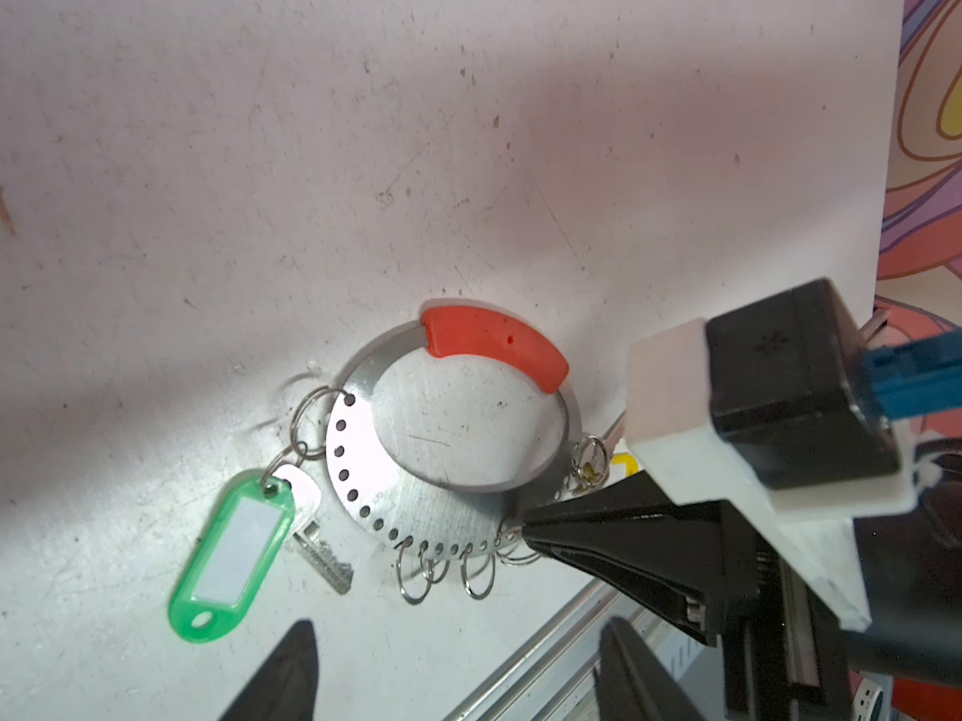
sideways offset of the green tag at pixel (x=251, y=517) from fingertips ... left 59 millimeters
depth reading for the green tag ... 151 millimeters
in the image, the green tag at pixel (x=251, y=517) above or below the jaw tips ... above
